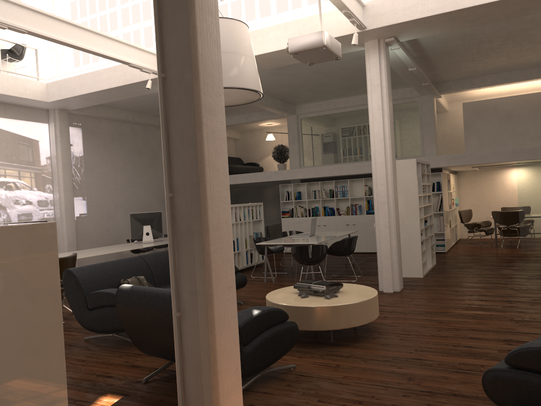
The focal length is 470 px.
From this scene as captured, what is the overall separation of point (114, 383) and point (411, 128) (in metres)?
12.7

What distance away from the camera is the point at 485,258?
1285cm

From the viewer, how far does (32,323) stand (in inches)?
126

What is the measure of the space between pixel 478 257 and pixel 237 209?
693 cm

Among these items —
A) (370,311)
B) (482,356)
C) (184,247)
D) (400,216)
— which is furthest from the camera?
(400,216)

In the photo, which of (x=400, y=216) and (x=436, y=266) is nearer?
(x=400, y=216)

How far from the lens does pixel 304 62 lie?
698cm

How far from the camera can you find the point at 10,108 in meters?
12.7

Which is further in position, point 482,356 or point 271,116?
point 271,116

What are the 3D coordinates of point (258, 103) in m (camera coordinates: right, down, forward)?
(-0.37, -3.11, 14.61)

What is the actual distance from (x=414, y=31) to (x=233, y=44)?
12.8 ft

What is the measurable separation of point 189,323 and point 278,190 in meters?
18.3

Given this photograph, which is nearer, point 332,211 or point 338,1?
point 338,1

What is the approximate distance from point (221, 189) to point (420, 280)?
25.1 ft

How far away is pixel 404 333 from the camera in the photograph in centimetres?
652

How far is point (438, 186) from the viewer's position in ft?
47.3

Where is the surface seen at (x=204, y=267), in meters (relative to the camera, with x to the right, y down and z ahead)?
(-0.51, 0.50, 3.62)

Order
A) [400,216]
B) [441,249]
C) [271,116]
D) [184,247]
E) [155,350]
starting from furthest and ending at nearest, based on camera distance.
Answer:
[271,116] > [441,249] > [400,216] > [155,350] > [184,247]

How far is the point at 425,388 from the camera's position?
15.3 ft

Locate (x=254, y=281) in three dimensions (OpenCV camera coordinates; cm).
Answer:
(-40, 192, 1149)

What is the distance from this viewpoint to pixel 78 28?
876 centimetres

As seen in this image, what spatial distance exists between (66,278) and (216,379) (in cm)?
434

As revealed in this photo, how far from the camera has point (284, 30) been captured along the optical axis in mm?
9384
